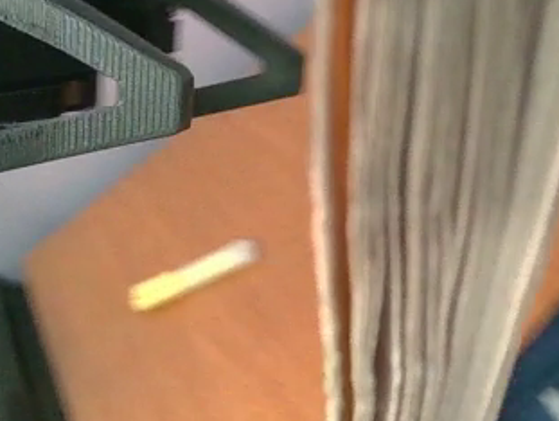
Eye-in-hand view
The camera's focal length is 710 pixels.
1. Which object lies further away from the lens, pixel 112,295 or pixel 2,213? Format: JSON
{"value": "pixel 2,213"}
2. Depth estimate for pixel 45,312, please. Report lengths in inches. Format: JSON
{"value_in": 29.0}
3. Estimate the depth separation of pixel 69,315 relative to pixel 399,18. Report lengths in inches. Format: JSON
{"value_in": 26.0}
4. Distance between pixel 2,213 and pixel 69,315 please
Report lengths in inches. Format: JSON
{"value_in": 7.7}
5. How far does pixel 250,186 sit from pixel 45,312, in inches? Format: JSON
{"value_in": 9.5}
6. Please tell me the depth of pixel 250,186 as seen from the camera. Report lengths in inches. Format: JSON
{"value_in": 27.3}
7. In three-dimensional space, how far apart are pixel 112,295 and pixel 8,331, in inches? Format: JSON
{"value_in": 5.1}
